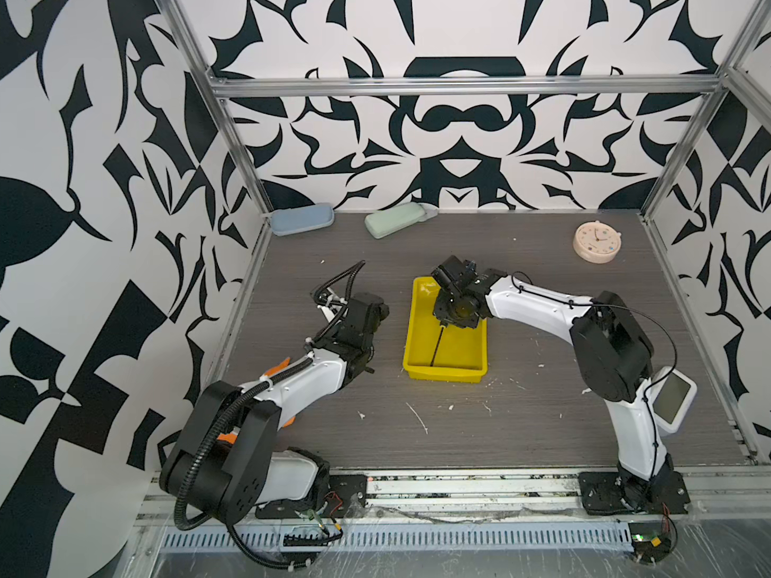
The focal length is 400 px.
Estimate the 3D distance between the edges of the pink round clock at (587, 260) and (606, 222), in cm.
14.0
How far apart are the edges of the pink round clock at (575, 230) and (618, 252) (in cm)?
13.0
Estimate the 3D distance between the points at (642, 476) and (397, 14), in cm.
97.7
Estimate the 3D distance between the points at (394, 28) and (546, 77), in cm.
37.2
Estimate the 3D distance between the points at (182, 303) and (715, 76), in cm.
132.8
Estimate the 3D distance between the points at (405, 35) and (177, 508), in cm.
89.2
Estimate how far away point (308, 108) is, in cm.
101.0
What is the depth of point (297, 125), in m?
1.049
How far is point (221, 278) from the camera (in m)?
1.040
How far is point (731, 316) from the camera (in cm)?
93.5
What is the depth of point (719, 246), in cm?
95.4
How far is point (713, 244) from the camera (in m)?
1.000
